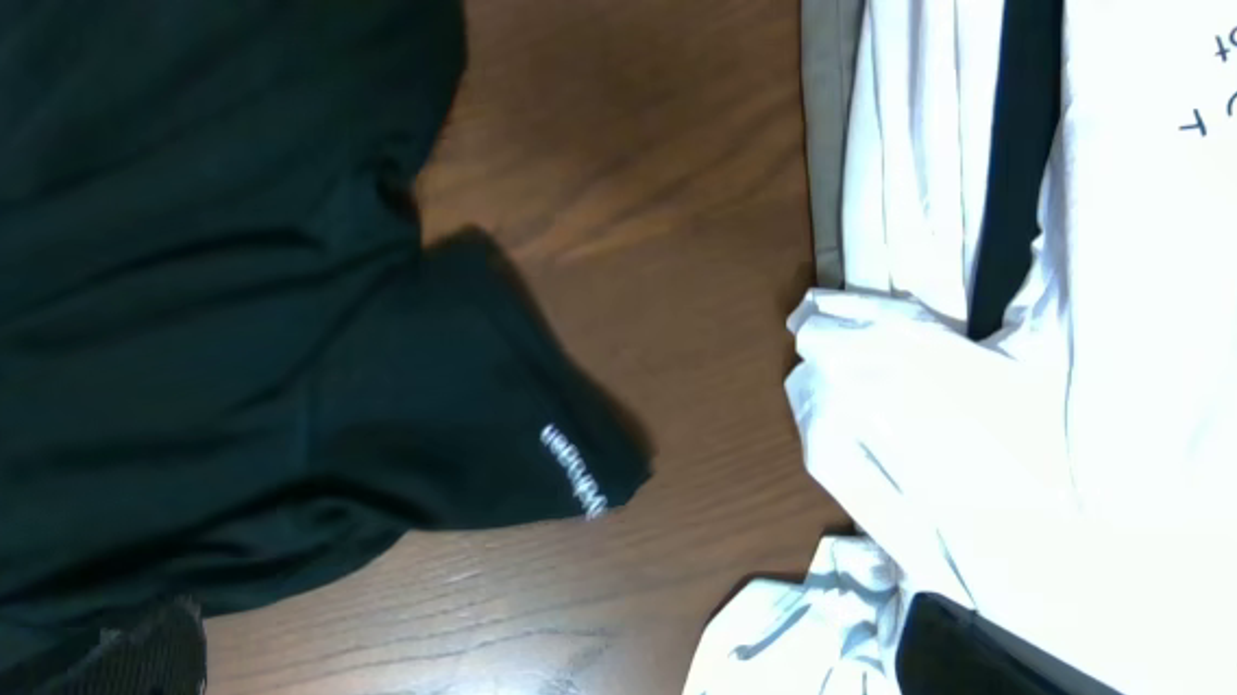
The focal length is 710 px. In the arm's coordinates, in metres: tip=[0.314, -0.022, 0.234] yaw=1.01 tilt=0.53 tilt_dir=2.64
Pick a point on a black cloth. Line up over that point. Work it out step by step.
Black cloth: at (199, 388)
Spot straight below the gripper: (568, 512)
Offset right in the picture: about -0.183 m
Offset up in the picture: about 0.060 m
Picture right, in the arm's axes = (cos(yaw), sin(yaw)) = (cos(1.01), sin(1.01)) = (0.532, 0.847)
Picture up, in the arm's axes = (-sin(yaw), cos(yaw)) = (-0.847, 0.532)
Move = offset right * picture right + offset up * picture up = -0.183 * (0.532, 0.847) + 0.060 * (-0.847, 0.532) = (-0.148, -0.123) m
New position = tip + move = (0.314, -0.022) + (-0.148, -0.123) = (0.166, -0.145) m
Length of the move = sqrt((-0.148)^2 + (-0.123)^2) = 0.192 m
Lined up before moving (within 0.02 m)? 0.192 >= 0.02, so no
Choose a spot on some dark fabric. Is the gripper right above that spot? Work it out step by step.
Dark fabric: at (1026, 105)
Spot straight below the gripper: (568, 512)
Offset right in the picture: about 0.205 m
Offset up in the picture: about 0.183 m
Picture right, in the arm's axes = (cos(yaw), sin(yaw)) = (cos(1.01), sin(1.01)) = (0.532, 0.847)
Picture up, in the arm's axes = (-sin(yaw), cos(yaw)) = (-0.847, 0.532)
Move = offset right * picture right + offset up * picture up = 0.205 * (0.532, 0.847) + 0.183 * (-0.847, 0.532) = (-0.046, 0.271) m
New position = tip + move = (0.314, -0.022) + (-0.046, 0.271) = (0.268, 0.249) m
Length of the move = sqrt((-0.046)^2 + 0.271^2) = 0.275 m
Lined up (within 0.02 m)? 0.275 >= 0.02, so no
